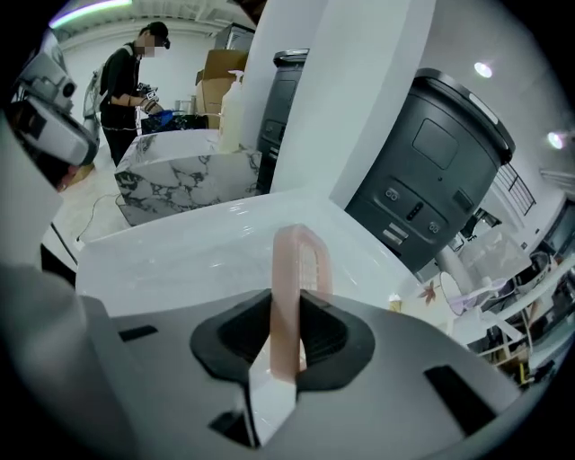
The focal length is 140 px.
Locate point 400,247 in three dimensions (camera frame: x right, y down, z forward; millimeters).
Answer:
(504, 97, 496)

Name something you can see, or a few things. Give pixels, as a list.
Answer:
- black bin [440, 162]
- person [126, 80]

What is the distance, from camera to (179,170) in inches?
11.90

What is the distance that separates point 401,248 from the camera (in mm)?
495

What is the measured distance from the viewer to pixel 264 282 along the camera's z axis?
19.9 centimetres

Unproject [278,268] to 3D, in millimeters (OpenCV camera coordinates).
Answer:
(-6, 34, 105)

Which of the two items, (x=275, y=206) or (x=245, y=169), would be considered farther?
(x=245, y=169)

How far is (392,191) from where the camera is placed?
1.435ft

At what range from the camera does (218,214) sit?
8.09 inches

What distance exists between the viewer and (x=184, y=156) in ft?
0.963

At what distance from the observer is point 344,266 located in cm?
22.6

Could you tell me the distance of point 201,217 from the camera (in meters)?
0.189

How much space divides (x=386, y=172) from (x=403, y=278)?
39.8cm

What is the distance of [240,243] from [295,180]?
0.265 meters

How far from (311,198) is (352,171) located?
133 mm

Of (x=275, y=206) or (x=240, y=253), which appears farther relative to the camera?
(x=275, y=206)

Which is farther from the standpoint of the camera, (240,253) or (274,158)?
(274,158)
